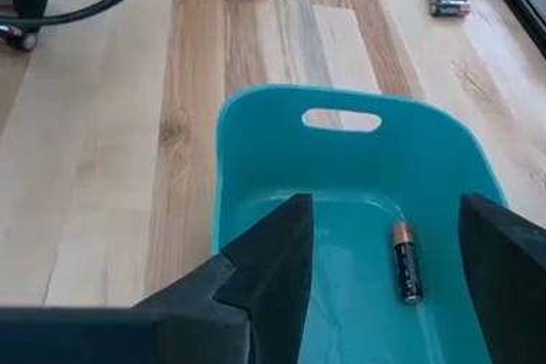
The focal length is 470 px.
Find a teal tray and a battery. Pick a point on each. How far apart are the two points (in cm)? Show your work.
Teal tray: at (393, 174), depth ≈ 30.1 cm
Battery: at (406, 247), depth ≈ 28.3 cm
Offset across the image ≈ 4.3 cm
Depth offset = 30.1 - 28.3 = 1.8 cm
Total distance = √(offset across the image² + depth offset²) = √(4.3² + 1.8²) = 4.7 cm
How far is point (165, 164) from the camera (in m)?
0.292
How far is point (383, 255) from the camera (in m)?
0.289
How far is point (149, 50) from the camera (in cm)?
35.6
